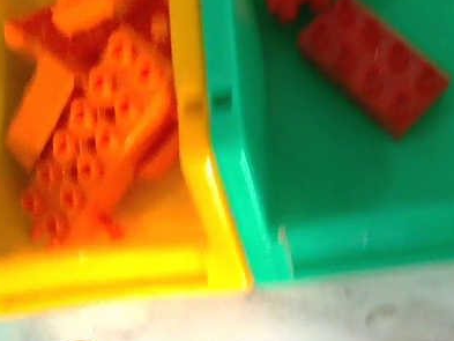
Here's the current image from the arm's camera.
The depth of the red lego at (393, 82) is 0.196 m.
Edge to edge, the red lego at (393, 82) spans 0.032 m.
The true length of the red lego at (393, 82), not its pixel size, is 0.065 m.
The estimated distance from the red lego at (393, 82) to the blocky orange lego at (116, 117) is 0.118 m.
